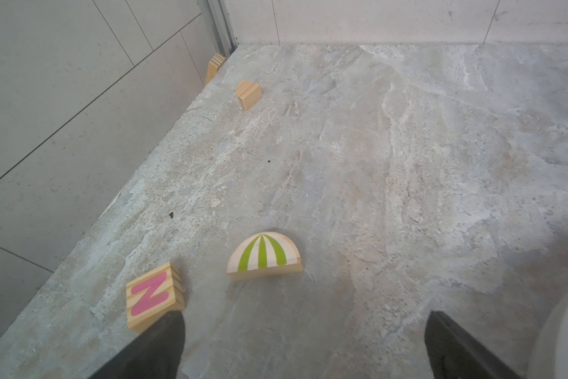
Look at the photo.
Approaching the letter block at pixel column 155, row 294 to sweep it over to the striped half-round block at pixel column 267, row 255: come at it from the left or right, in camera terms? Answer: Left
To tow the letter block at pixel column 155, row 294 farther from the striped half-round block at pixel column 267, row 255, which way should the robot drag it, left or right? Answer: Left
